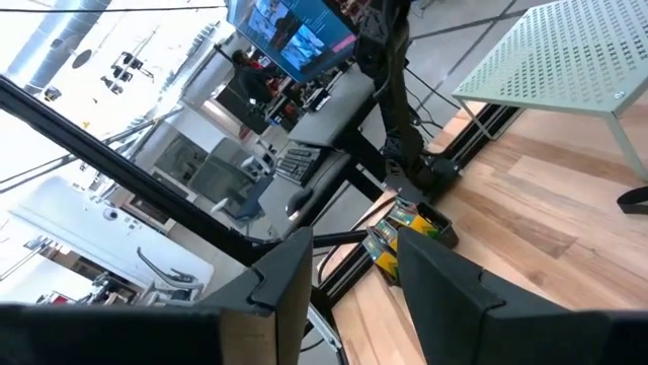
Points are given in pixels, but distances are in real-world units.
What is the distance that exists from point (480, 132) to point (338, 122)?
0.512m

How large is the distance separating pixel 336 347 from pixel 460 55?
309.2 centimetres

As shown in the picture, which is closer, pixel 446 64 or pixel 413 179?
pixel 413 179

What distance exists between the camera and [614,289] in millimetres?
370

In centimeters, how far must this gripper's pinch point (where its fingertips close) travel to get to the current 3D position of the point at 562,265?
44.7

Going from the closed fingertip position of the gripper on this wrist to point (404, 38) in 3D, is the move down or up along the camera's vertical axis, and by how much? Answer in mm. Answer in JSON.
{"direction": "up", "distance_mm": 219}

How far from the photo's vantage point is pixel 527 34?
22.75 inches

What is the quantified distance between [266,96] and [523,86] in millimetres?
3718

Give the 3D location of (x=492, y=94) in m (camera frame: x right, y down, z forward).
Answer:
(0.280, -0.147, 0.544)

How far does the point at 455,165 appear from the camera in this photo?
0.692 m

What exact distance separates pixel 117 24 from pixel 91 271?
316.4cm

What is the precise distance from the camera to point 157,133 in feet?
15.045

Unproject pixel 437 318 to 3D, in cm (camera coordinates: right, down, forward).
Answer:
(2.6, 3.1, 7.5)

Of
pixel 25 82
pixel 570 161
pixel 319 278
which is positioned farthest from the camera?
pixel 25 82

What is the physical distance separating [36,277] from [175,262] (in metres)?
1.960

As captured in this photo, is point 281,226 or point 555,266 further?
point 281,226

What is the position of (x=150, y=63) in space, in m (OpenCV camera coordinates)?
(-2.337, -1.612, 4.390)

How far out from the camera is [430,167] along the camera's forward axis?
28.34 inches

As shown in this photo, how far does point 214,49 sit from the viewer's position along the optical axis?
15.152 ft

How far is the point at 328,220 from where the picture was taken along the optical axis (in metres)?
2.973

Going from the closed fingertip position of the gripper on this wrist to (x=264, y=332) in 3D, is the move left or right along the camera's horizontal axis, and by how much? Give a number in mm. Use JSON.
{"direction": "left", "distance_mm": 20}

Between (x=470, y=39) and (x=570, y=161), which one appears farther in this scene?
(x=470, y=39)

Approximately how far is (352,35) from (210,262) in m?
3.673

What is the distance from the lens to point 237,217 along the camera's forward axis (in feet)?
10.722

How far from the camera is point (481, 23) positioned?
3123 millimetres

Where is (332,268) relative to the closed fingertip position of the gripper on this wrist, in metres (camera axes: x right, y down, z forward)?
(0.011, 0.196, 0.728)

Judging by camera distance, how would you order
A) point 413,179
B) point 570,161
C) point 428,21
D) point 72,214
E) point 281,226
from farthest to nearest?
point 428,21
point 72,214
point 281,226
point 413,179
point 570,161
